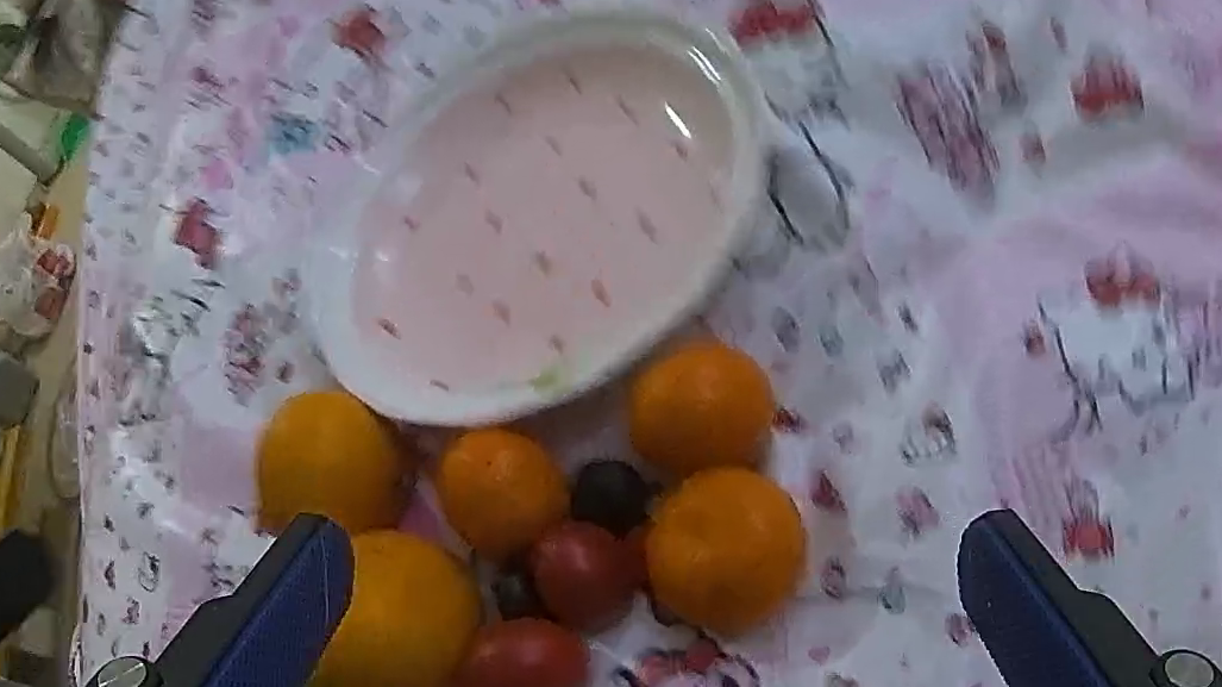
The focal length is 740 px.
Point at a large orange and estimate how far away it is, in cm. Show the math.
Pixel: (729, 536)
Edge pixels: (690, 620), (762, 476)
Span in pixels = √((762 - 690)² + (620 - 476)²) = 161 px
Real span ≈ 4.3 cm
Distance = focal length · real span / span in pixels = 740 · 4.3 / 161 = 19.8 cm
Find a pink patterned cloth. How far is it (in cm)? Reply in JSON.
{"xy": [1205, 170], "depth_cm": 19.7}
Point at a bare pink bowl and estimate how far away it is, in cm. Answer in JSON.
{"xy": [570, 192], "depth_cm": 30.2}
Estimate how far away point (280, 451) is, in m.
0.231
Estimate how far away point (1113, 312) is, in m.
0.188
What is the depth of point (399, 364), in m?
0.269
